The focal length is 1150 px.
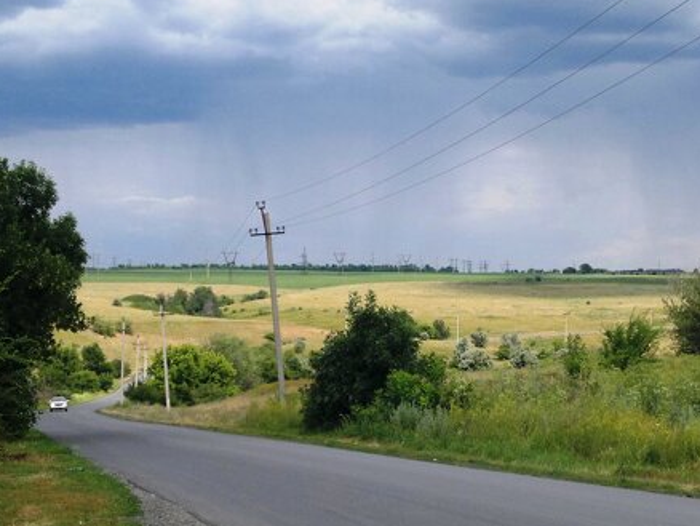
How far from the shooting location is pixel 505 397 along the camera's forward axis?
31.5 meters

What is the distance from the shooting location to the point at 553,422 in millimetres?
25878

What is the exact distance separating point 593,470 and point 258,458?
397 inches

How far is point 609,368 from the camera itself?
47025 millimetres

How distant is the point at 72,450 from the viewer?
35.6 m

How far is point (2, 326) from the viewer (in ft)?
118

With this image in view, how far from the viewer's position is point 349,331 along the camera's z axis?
3915 centimetres

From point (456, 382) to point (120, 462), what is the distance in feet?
35.6

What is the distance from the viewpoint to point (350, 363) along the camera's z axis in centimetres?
3865

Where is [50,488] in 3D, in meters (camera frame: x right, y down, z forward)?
(-5.26, 4.03, 20.82)

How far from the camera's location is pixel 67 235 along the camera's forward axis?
5013cm

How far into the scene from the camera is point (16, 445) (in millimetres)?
37330

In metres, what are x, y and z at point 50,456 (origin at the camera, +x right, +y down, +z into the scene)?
(-7.93, 5.23, 31.46)

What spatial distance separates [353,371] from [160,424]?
2751 centimetres

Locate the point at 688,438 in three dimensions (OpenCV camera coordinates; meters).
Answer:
(6.03, 3.14, 19.78)
